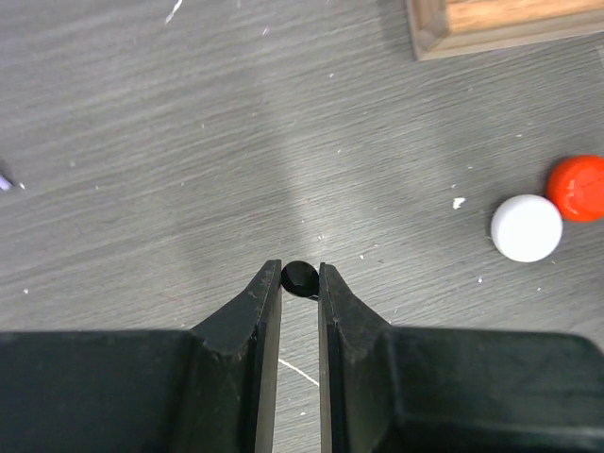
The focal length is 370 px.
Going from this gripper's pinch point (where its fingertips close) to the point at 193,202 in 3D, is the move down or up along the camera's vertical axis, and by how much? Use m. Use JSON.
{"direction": "up", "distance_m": 0.035}

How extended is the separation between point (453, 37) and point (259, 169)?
14.7cm

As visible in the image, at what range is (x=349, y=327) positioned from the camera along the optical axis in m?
0.082

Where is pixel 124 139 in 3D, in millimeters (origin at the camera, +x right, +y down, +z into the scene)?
(-121, -61, 250)

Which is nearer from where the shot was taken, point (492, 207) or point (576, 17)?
point (576, 17)

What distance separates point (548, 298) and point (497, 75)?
17.6cm

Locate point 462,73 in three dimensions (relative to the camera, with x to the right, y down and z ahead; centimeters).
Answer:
(11.6, -11.2, 26.5)

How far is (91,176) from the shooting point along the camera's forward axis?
0.250 metres

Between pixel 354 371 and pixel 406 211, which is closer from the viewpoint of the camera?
pixel 354 371

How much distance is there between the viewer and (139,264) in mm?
259

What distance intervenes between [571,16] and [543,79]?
5.4cm

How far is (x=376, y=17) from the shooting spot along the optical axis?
25.7cm

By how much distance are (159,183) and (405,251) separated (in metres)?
0.182

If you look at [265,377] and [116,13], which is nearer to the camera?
[265,377]

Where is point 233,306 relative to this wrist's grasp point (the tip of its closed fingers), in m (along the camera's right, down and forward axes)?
(-0.016, 0.003, -0.053)

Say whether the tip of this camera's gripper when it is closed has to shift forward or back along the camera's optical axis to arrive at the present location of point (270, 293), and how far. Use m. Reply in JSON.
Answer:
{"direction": "back", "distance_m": 0.042}

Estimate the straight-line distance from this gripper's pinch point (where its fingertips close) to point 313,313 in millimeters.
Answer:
132

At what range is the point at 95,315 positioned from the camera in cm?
25.9

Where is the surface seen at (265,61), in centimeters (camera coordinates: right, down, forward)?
(-2.5, -11.4, 25.3)

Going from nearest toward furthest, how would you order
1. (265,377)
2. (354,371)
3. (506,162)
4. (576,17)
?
(354,371) < (265,377) < (576,17) < (506,162)

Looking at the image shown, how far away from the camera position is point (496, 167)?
274 millimetres

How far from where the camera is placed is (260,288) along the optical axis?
0.367ft

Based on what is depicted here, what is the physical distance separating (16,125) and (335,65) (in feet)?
0.717

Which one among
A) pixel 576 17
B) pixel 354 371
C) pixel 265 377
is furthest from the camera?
pixel 576 17

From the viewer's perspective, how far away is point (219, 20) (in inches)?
9.77

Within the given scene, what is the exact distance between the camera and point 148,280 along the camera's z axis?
0.260 m

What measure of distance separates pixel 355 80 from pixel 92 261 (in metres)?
0.223
